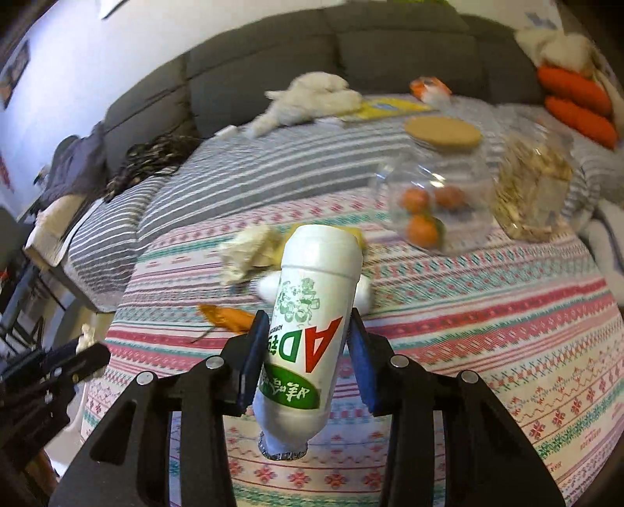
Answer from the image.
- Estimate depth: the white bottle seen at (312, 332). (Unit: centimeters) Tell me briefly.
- Depth: 9.3 cm.
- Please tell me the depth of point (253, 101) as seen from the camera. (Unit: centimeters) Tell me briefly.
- Estimated at 68.7 cm.
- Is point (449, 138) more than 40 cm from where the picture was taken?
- no
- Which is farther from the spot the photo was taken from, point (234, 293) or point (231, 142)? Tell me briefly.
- Point (231, 142), it's more distant.
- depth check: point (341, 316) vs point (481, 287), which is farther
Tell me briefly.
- I think point (481, 287).
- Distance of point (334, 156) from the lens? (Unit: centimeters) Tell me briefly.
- Point (334, 156) sits about 35.5 cm away.
